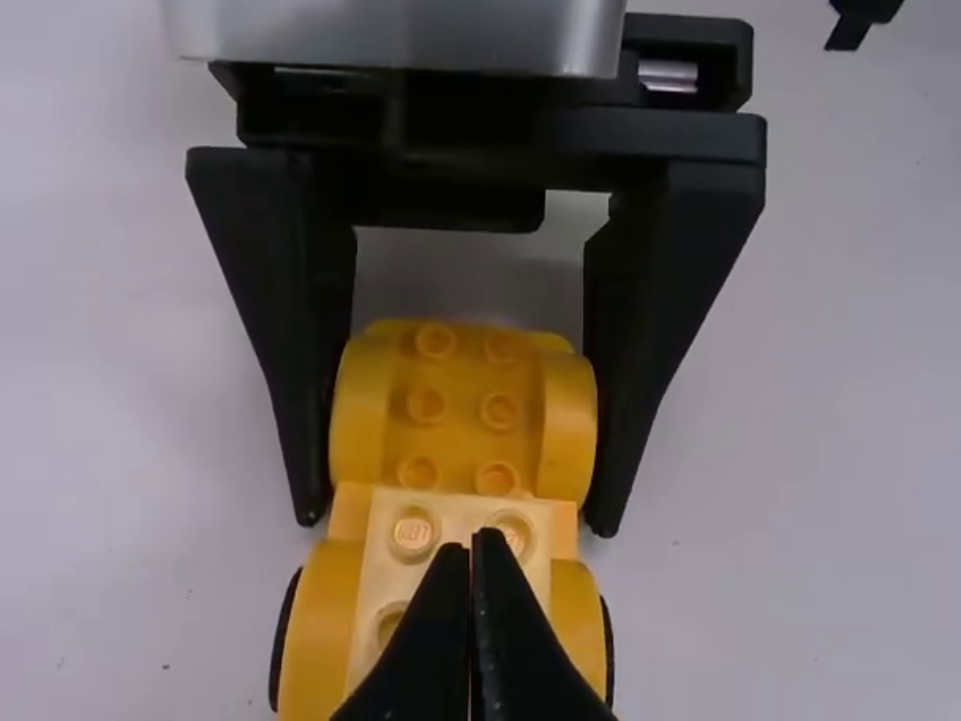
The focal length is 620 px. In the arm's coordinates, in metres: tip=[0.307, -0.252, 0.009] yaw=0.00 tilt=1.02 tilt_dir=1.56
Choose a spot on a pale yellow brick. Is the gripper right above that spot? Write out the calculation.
Pale yellow brick: pixel (463, 516)
Going straight down, the gripper lands at: (468, 619)
Offset right in the image ≈ -0.001 m
Offset up in the image ≈ 0.010 m
Image right, in the arm's axes = (cos(yaw), sin(yaw)) = (cos(0.00), sin(0.00)) = (1.000, 0.000)
Image up, in the arm's axes = (-sin(yaw), cos(yaw)) = (0.000, 1.000)
Move = offset right · image right + offset up · image up = -0.001 · (1.000, 0.000) + 0.010 · (0.000, 1.000) = (-0.001, 0.010) m
Goal = tip + move = (0.307, -0.252) + (-0.001, 0.010) = (0.306, -0.242) m
Length of the move = √((-0.001)² + 0.010²) = 0.010 m
Lined up (within 0.02 m)? 0.010 < 0.02, so yes
